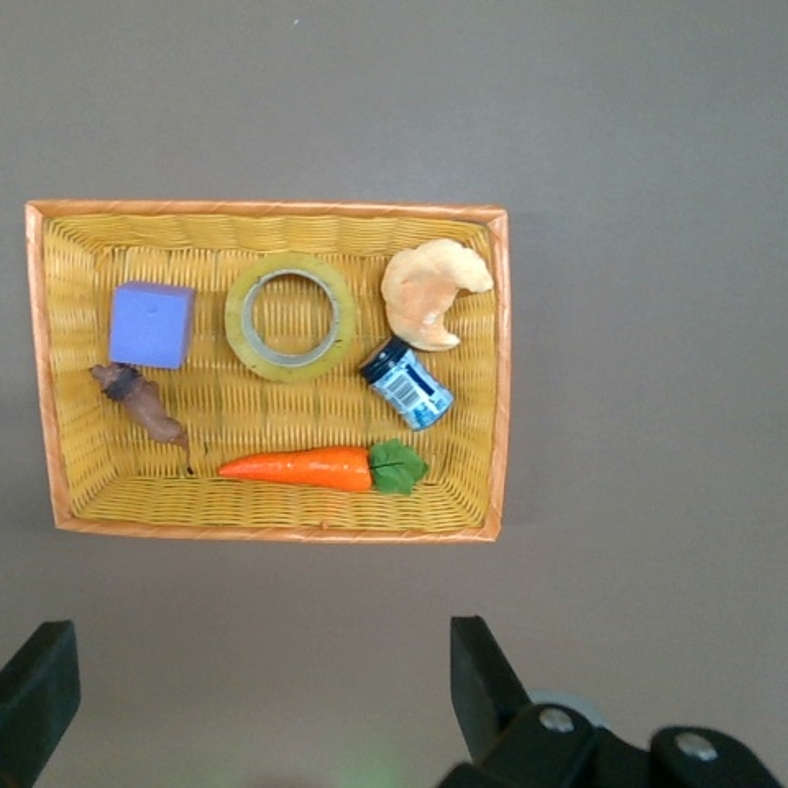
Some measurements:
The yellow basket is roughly 39.5 cm across.
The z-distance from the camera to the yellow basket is 59.9 cm.
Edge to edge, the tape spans 11.0 cm.
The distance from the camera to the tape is 54.7 cm.
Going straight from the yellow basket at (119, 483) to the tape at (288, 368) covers 20.0 cm.
